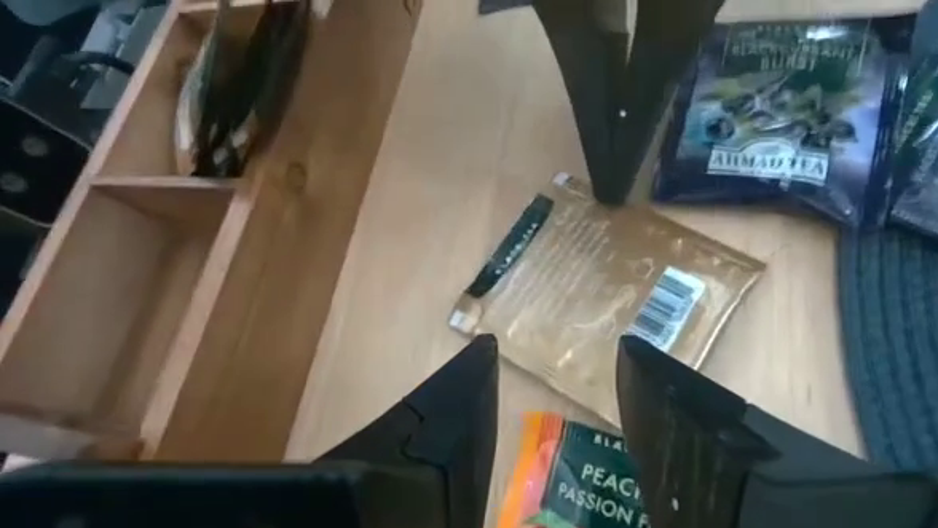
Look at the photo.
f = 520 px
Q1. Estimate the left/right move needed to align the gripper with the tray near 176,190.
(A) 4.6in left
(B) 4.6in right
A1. (A) 4.6in left

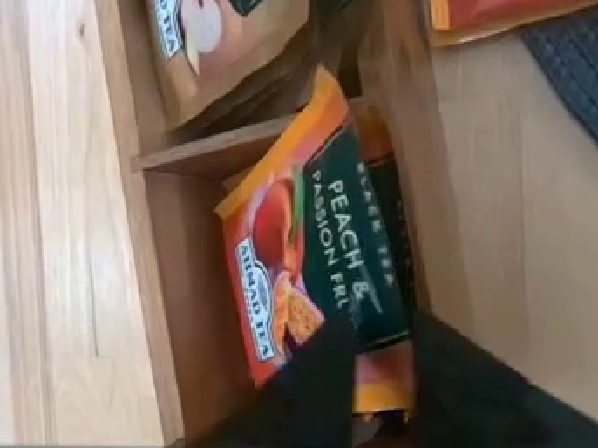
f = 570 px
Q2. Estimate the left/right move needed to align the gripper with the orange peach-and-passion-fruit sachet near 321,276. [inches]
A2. 0.4in left

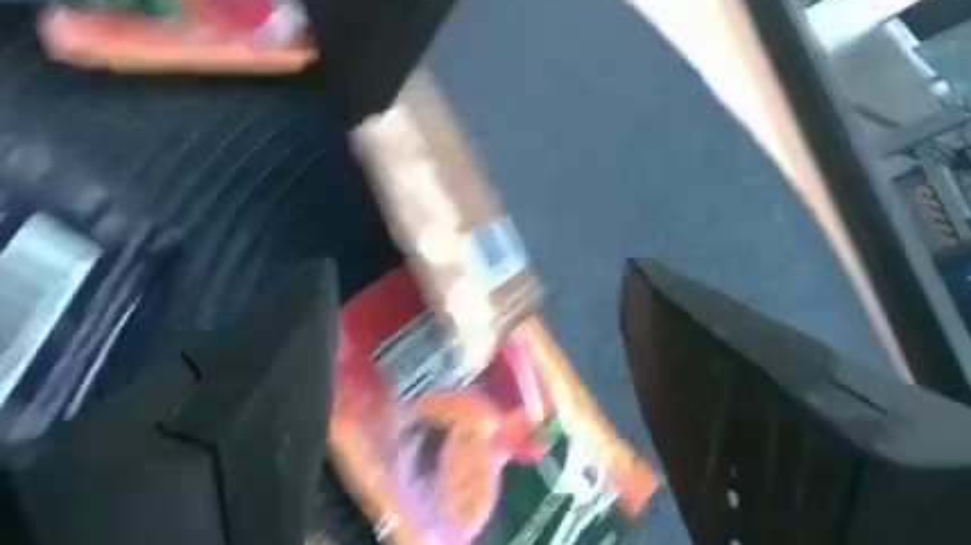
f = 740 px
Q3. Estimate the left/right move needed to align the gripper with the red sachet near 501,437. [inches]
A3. 0.5in right

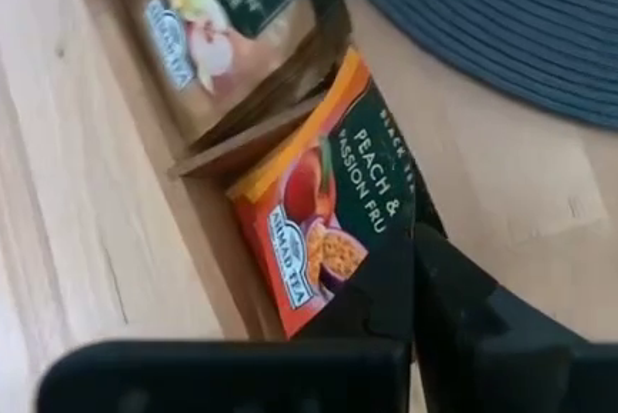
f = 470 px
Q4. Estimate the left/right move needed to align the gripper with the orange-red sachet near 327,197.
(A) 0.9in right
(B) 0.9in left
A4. (B) 0.9in left

